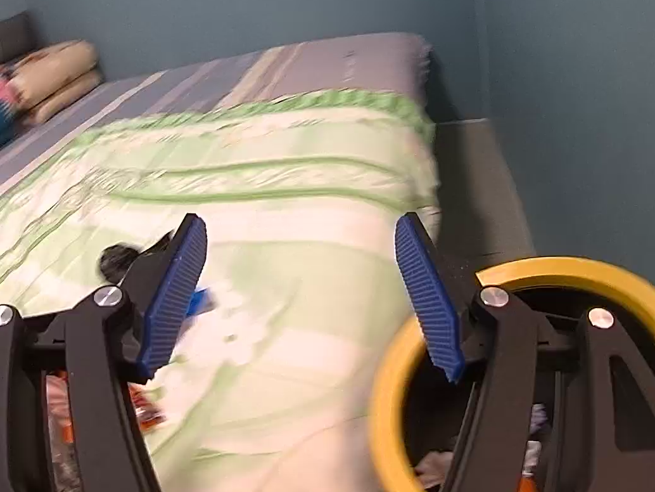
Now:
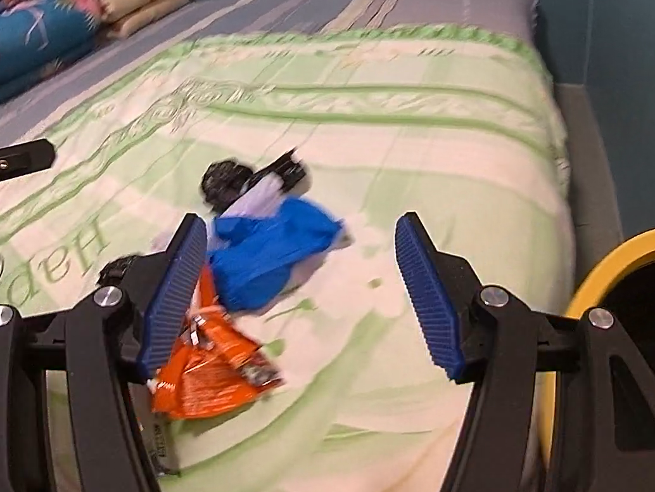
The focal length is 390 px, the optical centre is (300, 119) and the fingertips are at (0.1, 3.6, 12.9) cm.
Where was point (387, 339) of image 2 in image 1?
[238, 382]
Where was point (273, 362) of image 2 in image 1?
[156, 403]
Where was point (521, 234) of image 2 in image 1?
[361, 290]
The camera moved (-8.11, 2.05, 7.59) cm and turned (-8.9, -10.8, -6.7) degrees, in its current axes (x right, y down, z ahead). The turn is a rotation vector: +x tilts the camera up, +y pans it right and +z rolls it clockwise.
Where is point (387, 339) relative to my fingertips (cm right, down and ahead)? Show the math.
In image 1: (238, 382)
Lens distortion: too large to triangulate
Estimated depth ≈ 23.8 cm
Right of the camera ≈ 6.1 cm
Down from the camera ≈ 15.5 cm
From the fingertips = (right, down, depth) - fingertips = (6.1, 15.5, 23.8) - (0.1, 3.6, 12.9) = (6.0, 11.9, 10.9) cm
Would closing now pinch that exact spot? no
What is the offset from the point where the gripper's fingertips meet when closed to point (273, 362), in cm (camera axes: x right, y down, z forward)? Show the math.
In image 1: (156, 403)
Lens distortion: too large to triangulate
Estimated depth ≈ 24.5 cm
Right of the camera ≈ -2.0 cm
Down from the camera ≈ 17.8 cm
From the fingertips = (right, down, depth) - fingertips = (-2.0, 17.8, 24.5) - (0.1, 3.6, 12.9) = (-2.1, 14.2, 11.6) cm
Would closing now pinch that exact spot? no
